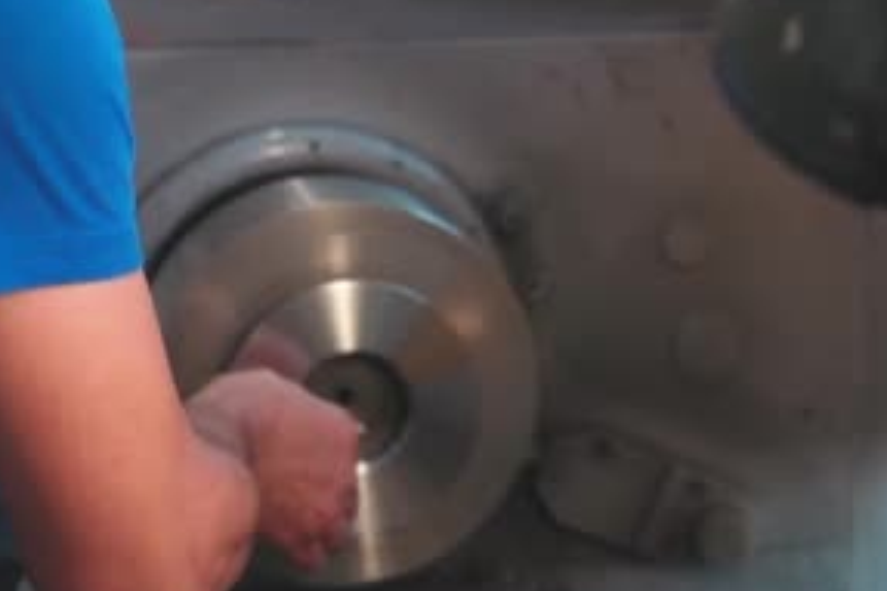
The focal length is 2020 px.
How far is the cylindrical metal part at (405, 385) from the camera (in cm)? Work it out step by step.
Endpoints: (344, 176), (344, 586)
True size ≈ 24.9 cm
Size in the image = 586 − 176 = 410 px
Distance = focal length × true size ÷ size in the image = 2020 × 24.9 ÷ 410 = 122.7 cm
